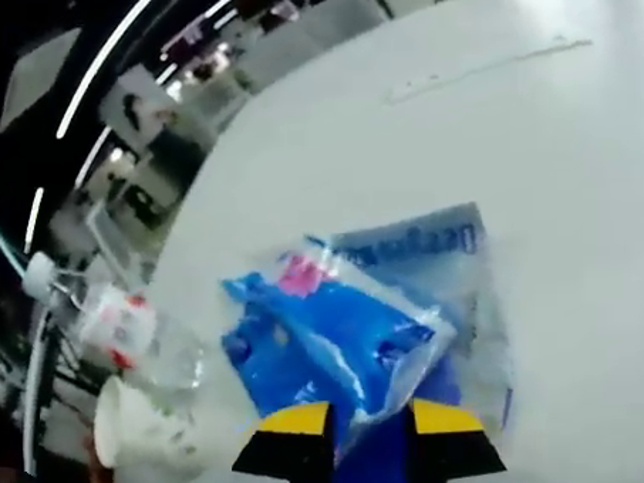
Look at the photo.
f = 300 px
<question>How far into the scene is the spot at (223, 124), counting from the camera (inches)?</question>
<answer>98.5</answer>
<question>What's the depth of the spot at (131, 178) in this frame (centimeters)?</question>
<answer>344.9</answer>
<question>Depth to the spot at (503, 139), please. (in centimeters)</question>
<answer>19.1</answer>
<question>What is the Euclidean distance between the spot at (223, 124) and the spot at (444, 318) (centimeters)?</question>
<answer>278.9</answer>
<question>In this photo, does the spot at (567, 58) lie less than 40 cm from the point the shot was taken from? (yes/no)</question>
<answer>yes</answer>
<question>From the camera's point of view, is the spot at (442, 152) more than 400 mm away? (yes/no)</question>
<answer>no</answer>
